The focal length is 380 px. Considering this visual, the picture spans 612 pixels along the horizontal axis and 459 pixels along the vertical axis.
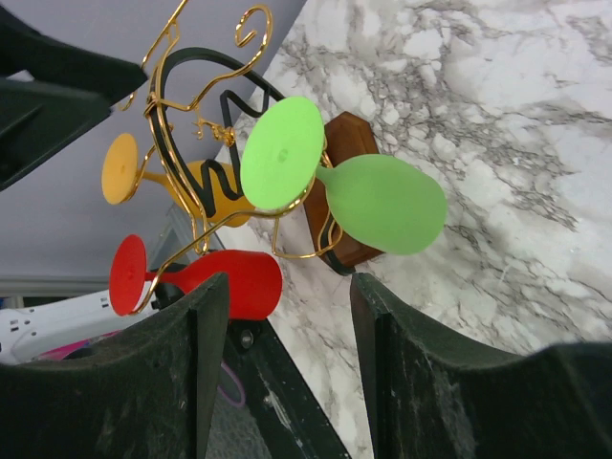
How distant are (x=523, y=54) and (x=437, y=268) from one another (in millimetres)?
253

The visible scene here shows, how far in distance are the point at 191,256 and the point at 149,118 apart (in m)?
0.386

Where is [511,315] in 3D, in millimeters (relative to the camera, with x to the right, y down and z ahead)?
(209, 86, 383)

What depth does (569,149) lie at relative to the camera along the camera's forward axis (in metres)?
0.367

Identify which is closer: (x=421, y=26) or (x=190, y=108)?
(x=190, y=108)

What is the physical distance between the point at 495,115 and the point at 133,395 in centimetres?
45.5

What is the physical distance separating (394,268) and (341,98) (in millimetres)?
267

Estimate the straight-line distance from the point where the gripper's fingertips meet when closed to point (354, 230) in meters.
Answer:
0.162

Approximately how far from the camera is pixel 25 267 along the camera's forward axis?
2.419 feet

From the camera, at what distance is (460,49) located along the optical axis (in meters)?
0.452

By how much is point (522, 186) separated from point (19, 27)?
454 mm

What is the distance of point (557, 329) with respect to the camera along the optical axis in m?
0.356

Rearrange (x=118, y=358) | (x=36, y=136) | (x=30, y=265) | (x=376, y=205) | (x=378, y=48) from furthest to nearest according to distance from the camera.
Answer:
(x=30, y=265), (x=378, y=48), (x=376, y=205), (x=36, y=136), (x=118, y=358)

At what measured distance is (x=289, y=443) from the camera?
54.6 cm

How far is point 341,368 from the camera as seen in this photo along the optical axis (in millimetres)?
507

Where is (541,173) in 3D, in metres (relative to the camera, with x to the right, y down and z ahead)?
(0.239, -0.059, 0.381)

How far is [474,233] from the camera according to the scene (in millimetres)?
417

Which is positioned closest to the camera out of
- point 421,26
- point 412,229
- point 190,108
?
point 412,229

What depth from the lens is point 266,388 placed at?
58.9cm

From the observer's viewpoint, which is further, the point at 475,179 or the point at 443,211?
the point at 475,179

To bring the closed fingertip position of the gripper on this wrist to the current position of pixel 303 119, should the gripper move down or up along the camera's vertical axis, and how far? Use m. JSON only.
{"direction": "up", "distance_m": 0.087}

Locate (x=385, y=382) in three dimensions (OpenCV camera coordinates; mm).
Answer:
(19, 36, 90)

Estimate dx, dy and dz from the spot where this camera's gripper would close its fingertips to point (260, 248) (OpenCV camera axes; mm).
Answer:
(-73, 10, 491)

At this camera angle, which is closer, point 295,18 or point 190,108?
point 190,108

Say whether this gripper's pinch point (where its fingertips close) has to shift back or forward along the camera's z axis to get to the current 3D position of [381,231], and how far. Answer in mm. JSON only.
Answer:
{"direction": "forward", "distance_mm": 152}

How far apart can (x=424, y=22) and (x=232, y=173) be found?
1.087ft

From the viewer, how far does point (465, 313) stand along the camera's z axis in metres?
0.413
